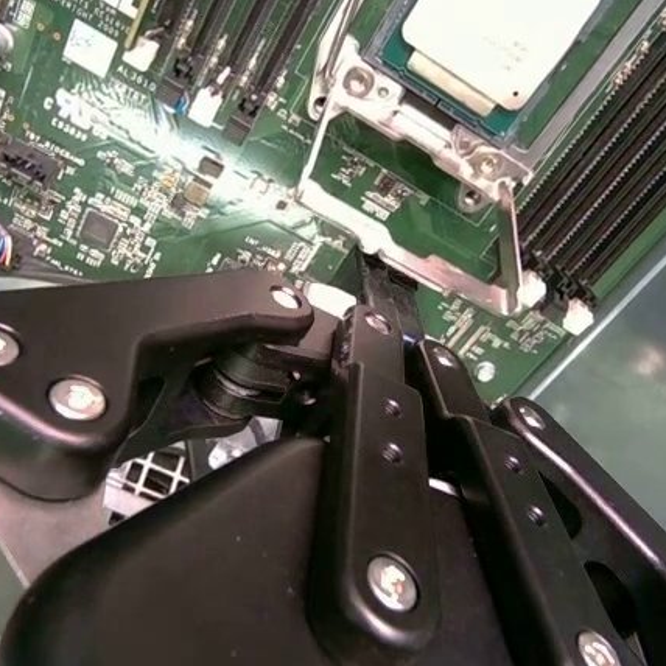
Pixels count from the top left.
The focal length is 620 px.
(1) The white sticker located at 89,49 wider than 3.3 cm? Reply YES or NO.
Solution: NO.
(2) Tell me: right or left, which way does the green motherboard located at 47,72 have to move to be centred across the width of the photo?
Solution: Right.
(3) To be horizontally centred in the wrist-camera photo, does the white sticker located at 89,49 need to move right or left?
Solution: Right.
